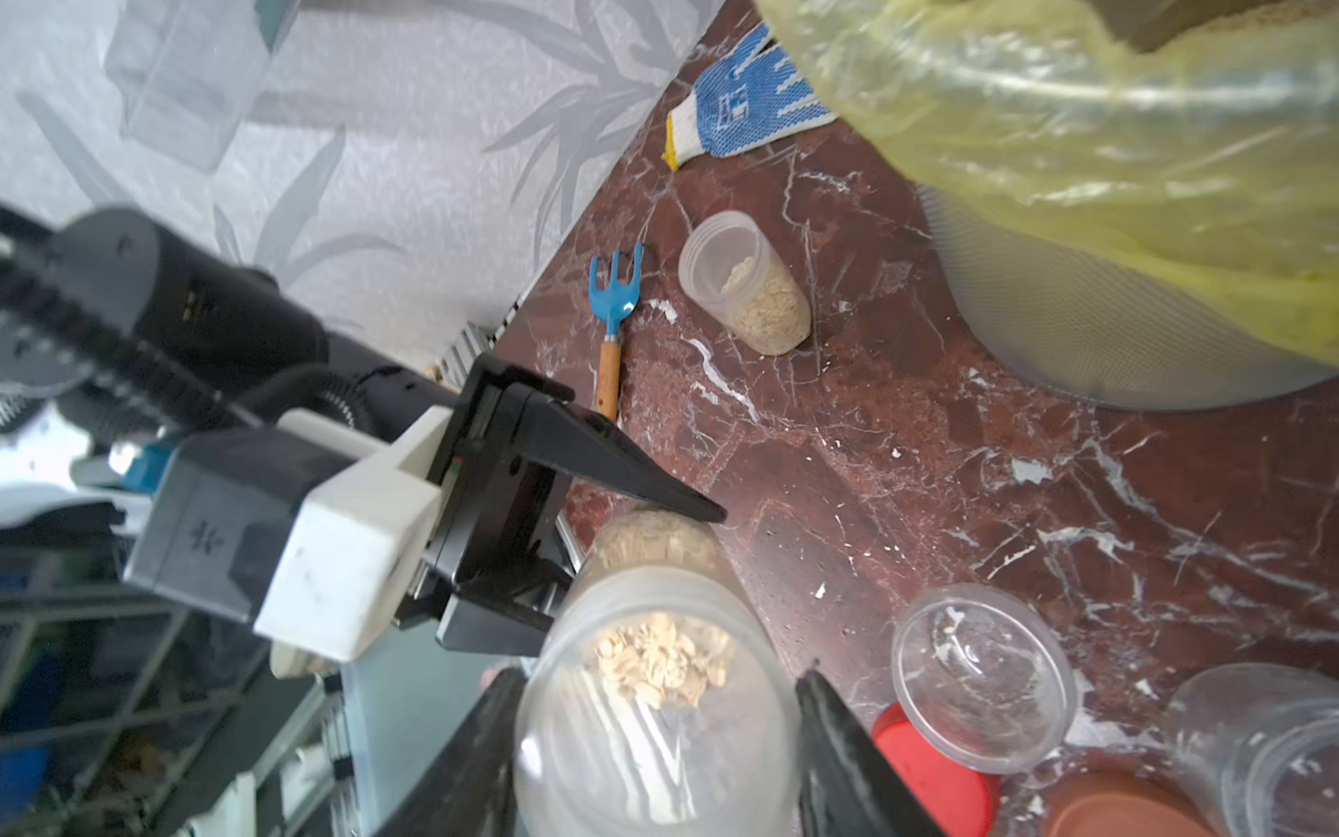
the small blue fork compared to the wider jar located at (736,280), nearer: the wider jar
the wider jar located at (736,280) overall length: 124 millimeters
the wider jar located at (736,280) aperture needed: 62 millimeters
